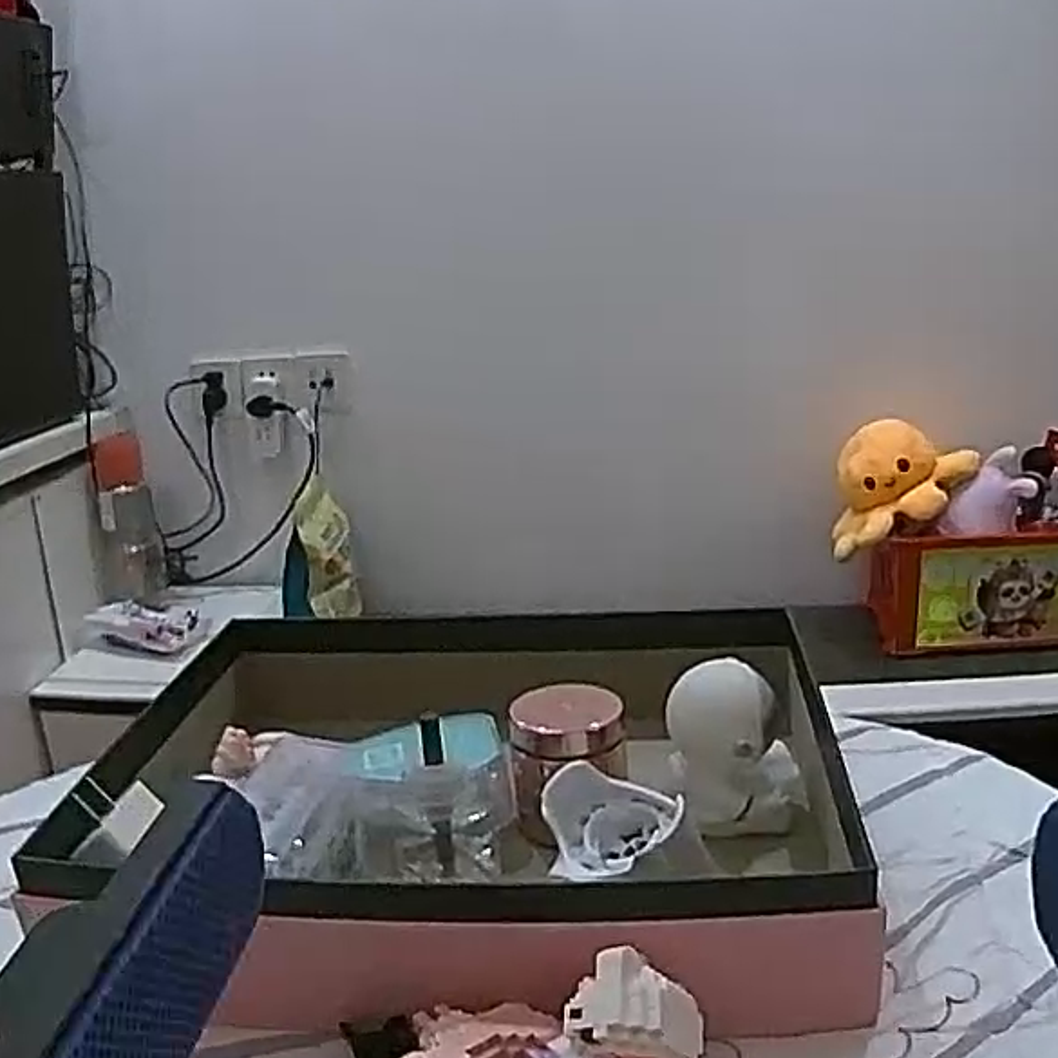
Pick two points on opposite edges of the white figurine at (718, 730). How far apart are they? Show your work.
Physical size ≈ 6.9 cm
Edge pixels: (696, 664), (753, 832)
Apparent size = √((753 - 696)² + (832 - 664)²) = 177 px
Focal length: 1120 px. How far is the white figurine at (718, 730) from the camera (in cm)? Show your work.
Distance from the camera = focal length · physical size / apparent size = 1120 · 6.9 / 177 = 43.7 cm
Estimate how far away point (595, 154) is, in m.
1.426
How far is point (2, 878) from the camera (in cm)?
37.7
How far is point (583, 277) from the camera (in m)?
1.466
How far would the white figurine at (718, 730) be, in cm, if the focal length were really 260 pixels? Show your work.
Distance from the camera = focal length · physical size / apparent size = 260 · 6.9 / 177 = 10.1 cm
